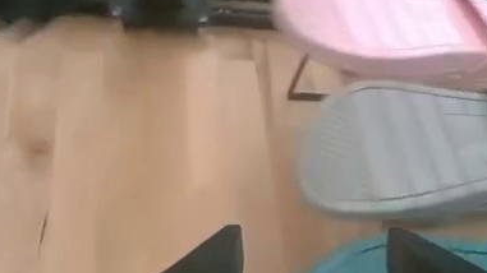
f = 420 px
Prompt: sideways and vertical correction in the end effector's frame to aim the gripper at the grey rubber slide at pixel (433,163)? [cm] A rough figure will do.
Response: 10 centimetres right and 3 centimetres down

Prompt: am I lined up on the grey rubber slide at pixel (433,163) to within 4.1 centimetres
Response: No

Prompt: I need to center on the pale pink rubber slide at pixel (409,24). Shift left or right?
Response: Right

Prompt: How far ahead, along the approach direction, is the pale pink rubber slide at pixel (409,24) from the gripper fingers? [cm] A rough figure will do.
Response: 27 centimetres

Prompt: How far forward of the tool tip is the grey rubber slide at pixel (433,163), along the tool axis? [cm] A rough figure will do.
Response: 18 centimetres

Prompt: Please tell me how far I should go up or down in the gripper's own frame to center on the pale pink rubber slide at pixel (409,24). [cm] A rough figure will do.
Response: 6 centimetres up

